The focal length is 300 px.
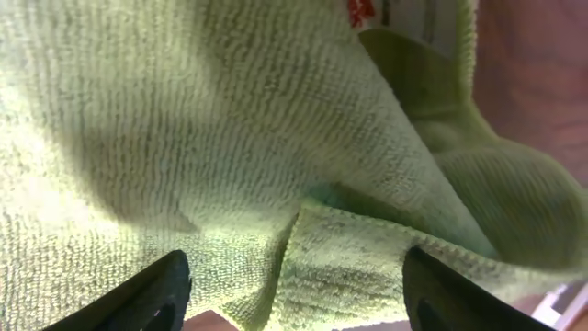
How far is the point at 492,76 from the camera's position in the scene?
189mm

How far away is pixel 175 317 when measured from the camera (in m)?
0.09

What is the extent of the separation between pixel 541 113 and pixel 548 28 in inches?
2.92

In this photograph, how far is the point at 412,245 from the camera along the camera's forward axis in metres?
0.10

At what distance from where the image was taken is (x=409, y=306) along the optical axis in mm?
90

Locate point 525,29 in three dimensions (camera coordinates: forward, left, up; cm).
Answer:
(18.5, -14.7, 8.4)

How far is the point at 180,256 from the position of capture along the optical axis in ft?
0.30

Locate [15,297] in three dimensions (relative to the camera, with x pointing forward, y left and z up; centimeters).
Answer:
(9.9, 9.3, -4.5)

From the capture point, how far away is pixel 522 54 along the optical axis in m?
0.20

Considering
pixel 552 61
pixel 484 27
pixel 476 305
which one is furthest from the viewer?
pixel 552 61

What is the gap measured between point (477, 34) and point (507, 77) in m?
0.05

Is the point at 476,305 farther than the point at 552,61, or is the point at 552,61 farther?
the point at 552,61

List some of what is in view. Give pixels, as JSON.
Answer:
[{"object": "green cloth", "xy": [211, 138]}]

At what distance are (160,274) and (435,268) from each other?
7.2 cm

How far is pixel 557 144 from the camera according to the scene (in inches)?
11.10

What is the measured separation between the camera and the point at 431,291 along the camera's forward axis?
7.5cm

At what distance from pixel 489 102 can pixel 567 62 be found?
0.09 metres
